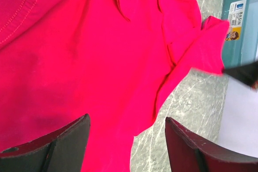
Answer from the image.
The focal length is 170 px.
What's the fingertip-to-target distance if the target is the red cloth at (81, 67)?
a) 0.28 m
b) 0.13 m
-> b) 0.13 m
